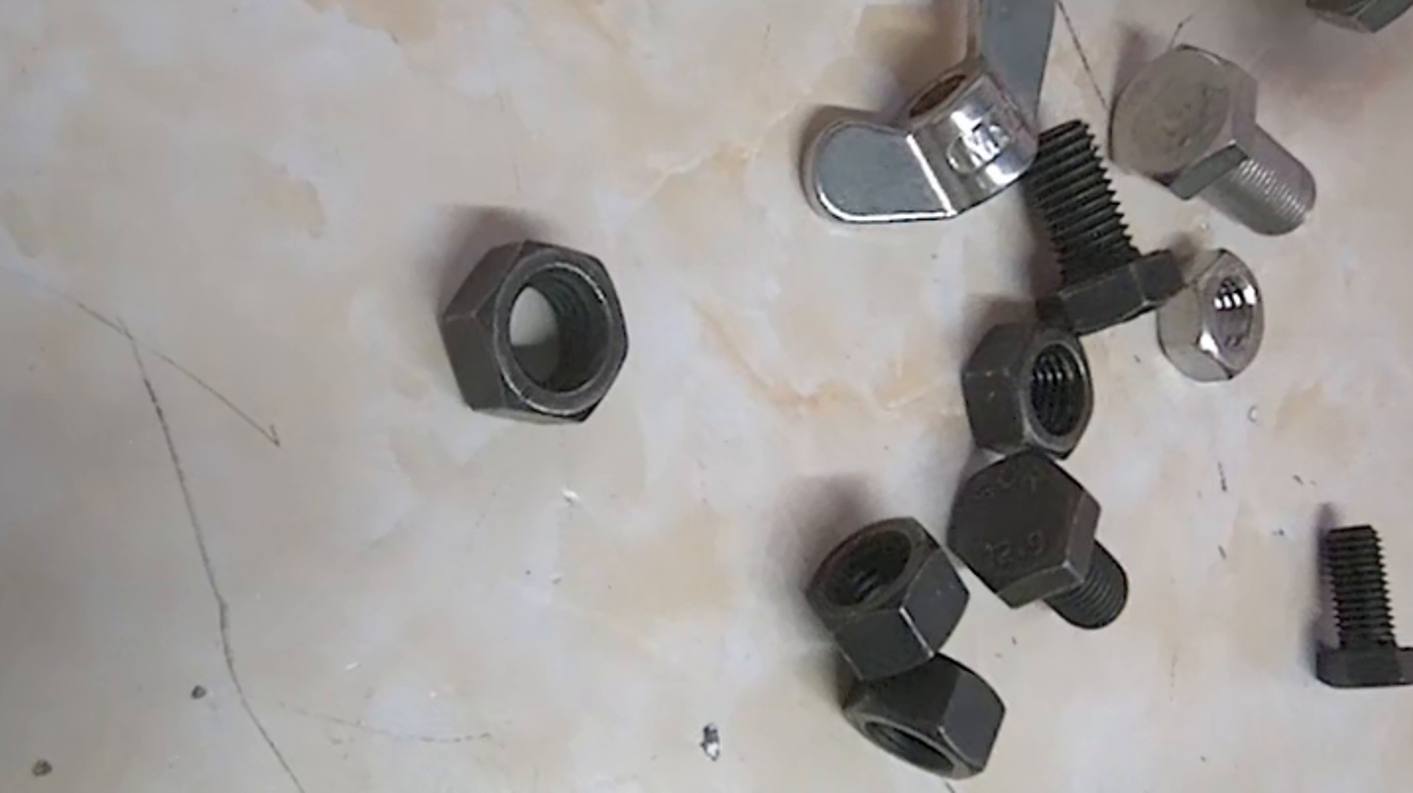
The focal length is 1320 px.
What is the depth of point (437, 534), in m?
0.17
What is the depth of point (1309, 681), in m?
0.28
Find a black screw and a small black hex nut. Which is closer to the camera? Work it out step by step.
Black screw: pixel (1362, 660), depth ≈ 27.9 cm
Small black hex nut: pixel (522, 380), depth ≈ 16.3 cm
Comparison: 16.3 < 27.9
Closer to the camera: small black hex nut
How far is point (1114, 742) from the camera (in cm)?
24.5
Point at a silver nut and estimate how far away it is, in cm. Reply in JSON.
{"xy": [1230, 282], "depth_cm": 25.9}
